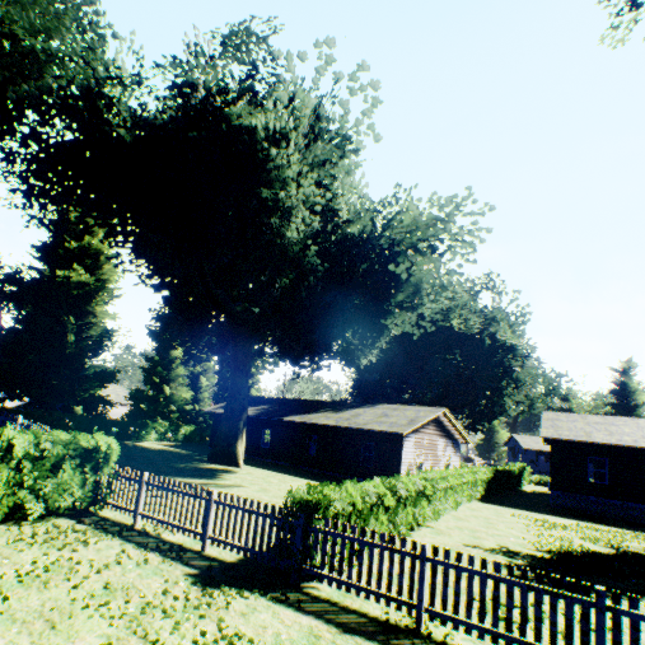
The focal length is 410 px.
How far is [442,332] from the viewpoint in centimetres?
4155

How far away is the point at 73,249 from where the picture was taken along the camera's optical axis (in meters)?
40.2

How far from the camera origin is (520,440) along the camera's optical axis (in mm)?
71141

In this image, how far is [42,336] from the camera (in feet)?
126

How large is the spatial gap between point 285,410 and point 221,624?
94.6 ft

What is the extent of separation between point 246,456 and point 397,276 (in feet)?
69.5

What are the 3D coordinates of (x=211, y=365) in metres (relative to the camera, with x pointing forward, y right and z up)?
(47.46, -13.25, -5.26)

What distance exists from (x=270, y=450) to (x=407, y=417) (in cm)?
1195

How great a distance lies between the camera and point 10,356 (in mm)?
36861

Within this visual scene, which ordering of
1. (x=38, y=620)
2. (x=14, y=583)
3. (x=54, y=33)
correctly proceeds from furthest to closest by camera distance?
(x=54, y=33)
(x=14, y=583)
(x=38, y=620)

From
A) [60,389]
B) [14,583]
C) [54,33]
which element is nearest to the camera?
[14,583]

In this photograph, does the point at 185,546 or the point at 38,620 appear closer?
the point at 38,620

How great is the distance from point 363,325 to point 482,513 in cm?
1305

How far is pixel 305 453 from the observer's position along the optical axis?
101 feet

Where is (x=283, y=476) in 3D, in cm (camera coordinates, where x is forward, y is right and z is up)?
(2456, -249, -964)

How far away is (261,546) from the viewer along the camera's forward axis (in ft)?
27.6

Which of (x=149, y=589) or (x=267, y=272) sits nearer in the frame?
(x=149, y=589)

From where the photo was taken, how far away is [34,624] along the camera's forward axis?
508 centimetres

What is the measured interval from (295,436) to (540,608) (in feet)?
87.6

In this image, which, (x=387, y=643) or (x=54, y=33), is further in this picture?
(x=54, y=33)

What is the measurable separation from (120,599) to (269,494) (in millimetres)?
12018

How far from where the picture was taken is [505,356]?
43.4 meters

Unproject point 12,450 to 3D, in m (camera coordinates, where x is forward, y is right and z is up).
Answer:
(9.03, -7.38, -3.06)
